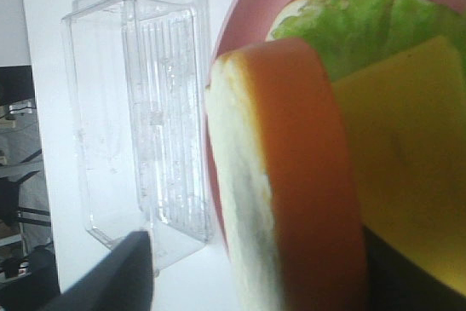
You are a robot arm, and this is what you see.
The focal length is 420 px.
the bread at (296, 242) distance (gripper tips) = 3.2 centimeters.
